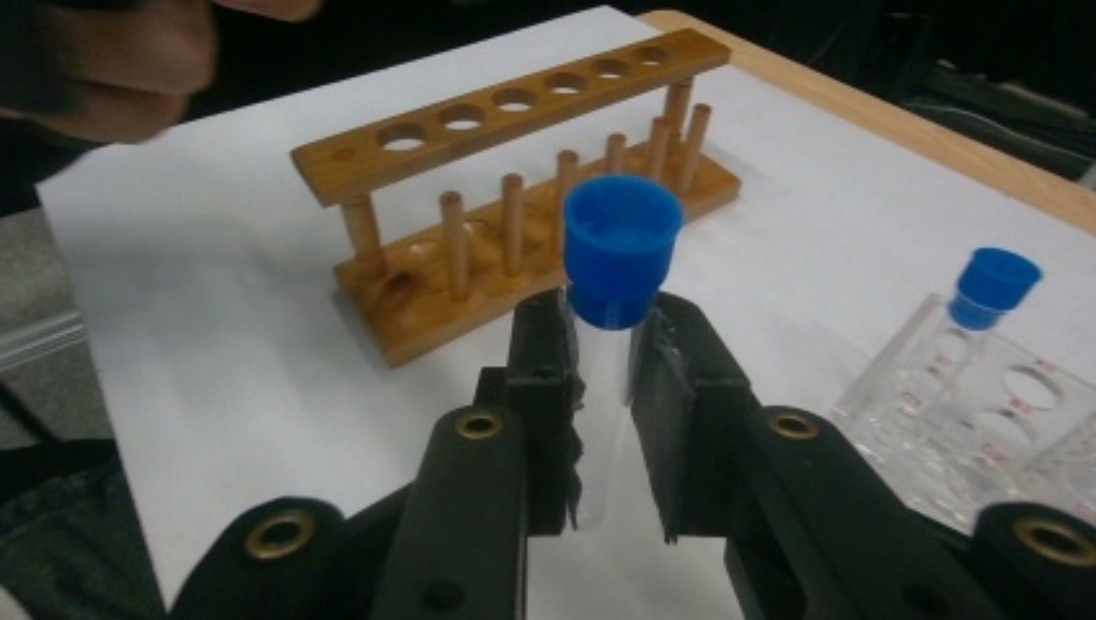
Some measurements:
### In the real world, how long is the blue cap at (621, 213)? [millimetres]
It's 19 millimetres long.

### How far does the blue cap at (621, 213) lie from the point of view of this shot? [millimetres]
Around 65 millimetres.

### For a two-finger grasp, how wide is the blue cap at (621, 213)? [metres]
It measures about 0.012 metres.

